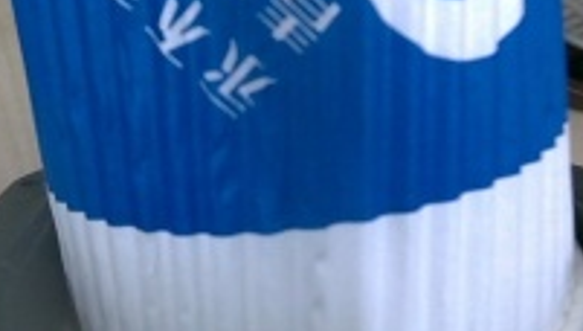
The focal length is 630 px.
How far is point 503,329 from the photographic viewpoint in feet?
0.207

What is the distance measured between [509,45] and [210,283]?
34 millimetres

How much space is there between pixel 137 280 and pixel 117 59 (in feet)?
0.071

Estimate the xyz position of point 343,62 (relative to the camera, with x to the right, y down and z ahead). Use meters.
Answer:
(0.004, -0.008, 0.052)

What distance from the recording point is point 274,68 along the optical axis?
5.2cm

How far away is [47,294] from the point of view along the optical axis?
0.075m

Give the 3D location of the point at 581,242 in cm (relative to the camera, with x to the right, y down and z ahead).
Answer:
(3.7, 1.0, 8.3)

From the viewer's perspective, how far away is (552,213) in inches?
2.57

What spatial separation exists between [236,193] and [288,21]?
0.050 feet

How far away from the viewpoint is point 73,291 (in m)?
0.070

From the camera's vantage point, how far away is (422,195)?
0.184ft

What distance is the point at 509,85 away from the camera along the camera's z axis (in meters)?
0.057

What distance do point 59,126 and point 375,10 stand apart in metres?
0.031

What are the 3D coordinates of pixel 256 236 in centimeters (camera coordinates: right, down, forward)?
(-0.3, 0.6, 5.6)

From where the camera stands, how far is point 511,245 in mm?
62

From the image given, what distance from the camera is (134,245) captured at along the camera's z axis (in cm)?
5.9
